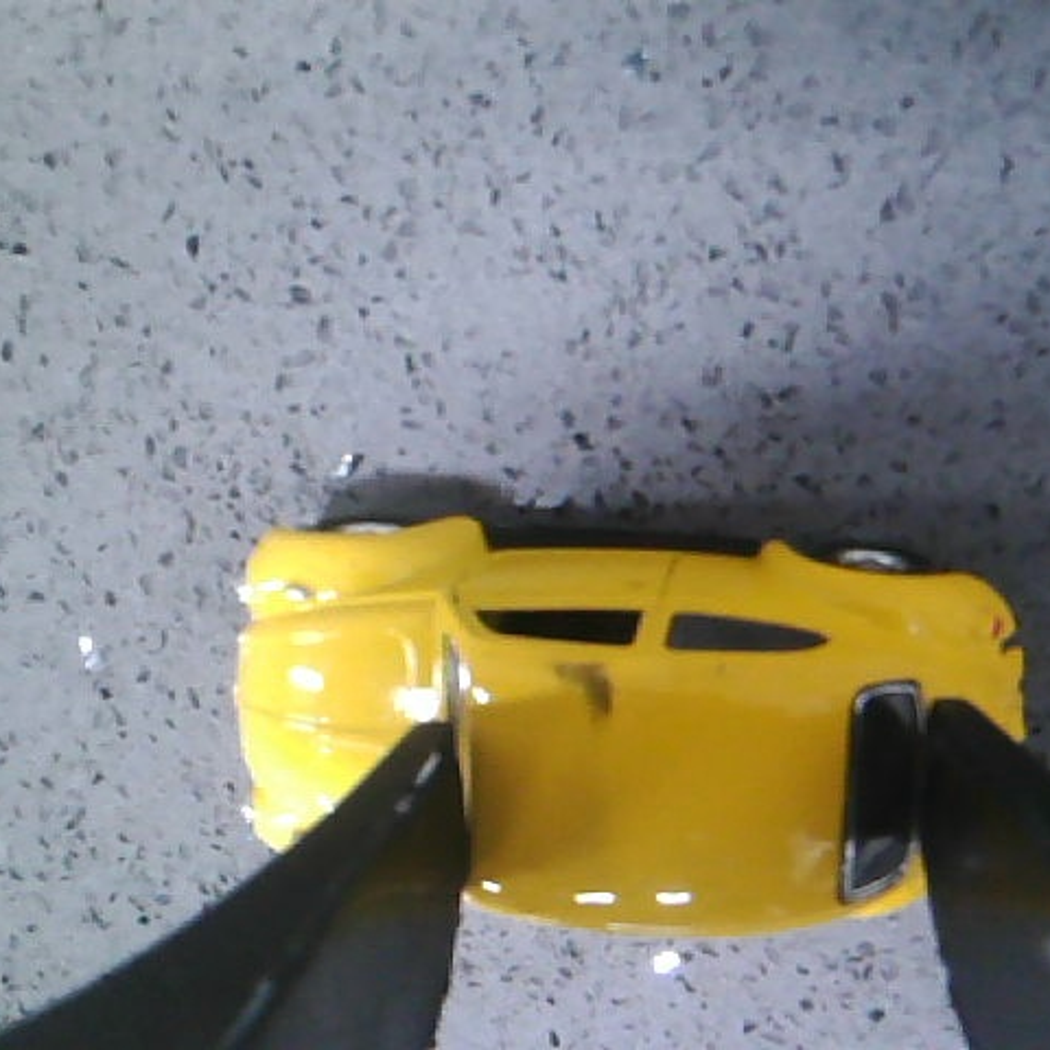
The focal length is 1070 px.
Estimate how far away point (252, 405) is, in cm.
15.5
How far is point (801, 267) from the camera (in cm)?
14.4
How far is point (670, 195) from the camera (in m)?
0.144
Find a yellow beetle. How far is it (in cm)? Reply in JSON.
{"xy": [687, 716], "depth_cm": 10.9}
